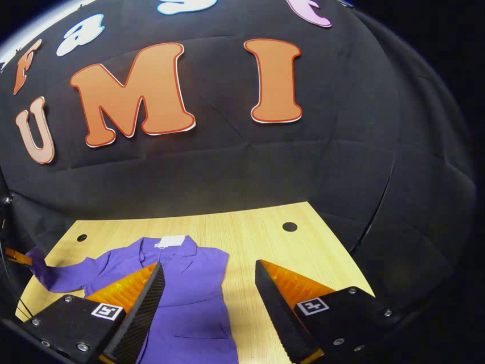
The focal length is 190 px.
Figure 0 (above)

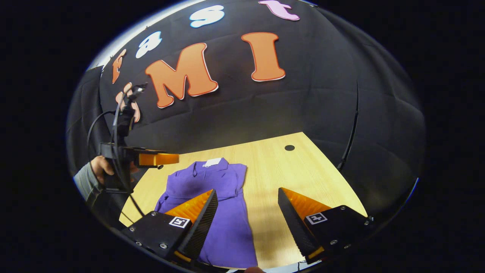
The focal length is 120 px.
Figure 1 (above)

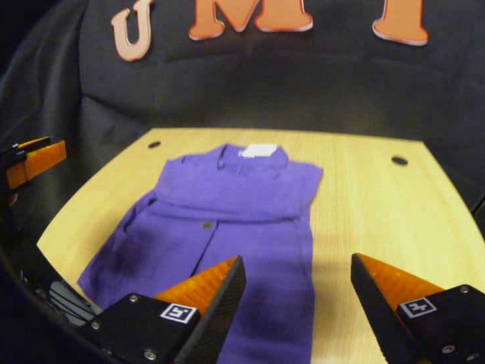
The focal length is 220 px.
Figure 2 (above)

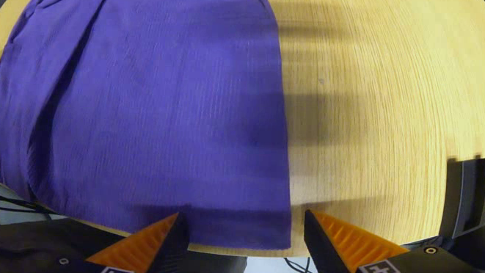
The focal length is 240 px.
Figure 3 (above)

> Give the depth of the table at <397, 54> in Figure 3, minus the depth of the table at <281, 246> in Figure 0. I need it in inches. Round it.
-15 inches
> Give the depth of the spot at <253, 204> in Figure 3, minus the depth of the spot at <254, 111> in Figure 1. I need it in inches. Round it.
-18 inches
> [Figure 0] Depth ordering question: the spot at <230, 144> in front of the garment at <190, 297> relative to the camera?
no
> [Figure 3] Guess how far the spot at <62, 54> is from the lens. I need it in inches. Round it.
7 inches
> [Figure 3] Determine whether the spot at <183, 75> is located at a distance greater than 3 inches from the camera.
yes
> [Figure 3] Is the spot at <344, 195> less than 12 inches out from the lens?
yes
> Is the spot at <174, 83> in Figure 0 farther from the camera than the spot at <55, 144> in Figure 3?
yes
